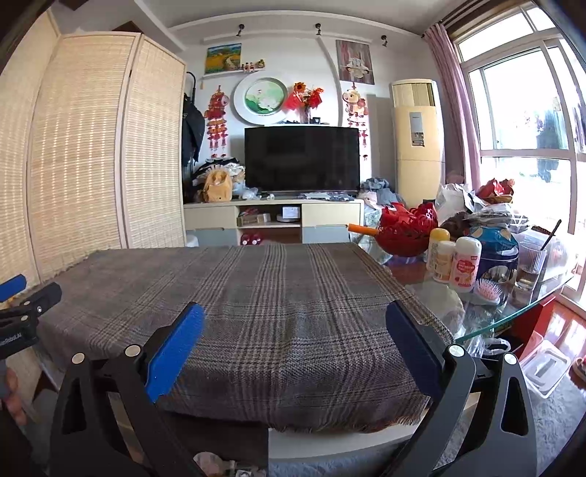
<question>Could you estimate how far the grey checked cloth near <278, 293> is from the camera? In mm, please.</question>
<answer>Approximately 400 mm.</answer>
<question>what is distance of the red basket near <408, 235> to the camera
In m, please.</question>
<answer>Approximately 0.530 m.</answer>
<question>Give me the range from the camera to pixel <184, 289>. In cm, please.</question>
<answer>Approximately 41.0 cm.</answer>
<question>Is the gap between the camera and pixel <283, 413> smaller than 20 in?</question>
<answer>Yes.</answer>
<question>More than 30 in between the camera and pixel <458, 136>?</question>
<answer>Yes.</answer>
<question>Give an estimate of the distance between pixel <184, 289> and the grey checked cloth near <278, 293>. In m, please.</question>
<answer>Approximately 0.190 m.</answer>
